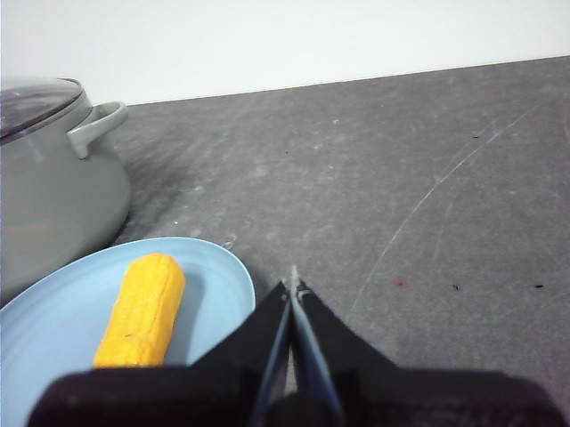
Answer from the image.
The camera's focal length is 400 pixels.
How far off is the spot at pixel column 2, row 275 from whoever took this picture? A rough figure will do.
30 cm

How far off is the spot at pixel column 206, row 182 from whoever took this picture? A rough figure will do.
49 cm

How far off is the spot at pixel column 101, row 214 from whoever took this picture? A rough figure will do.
36 cm

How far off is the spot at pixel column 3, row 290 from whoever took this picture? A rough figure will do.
31 cm

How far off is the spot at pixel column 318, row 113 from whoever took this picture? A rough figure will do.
63 cm

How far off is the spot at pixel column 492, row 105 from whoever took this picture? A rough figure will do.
54 cm

